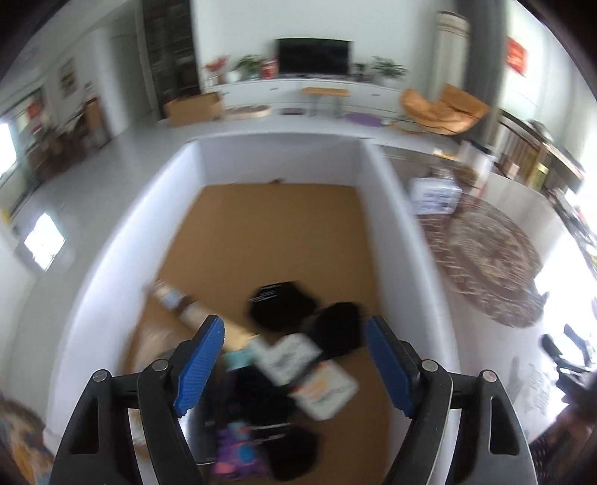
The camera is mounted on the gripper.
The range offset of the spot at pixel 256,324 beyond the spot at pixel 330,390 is 2 inches.
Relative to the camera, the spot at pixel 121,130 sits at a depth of 95 inches.
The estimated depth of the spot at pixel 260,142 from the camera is 13 inches.
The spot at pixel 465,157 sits 16 inches from the camera.
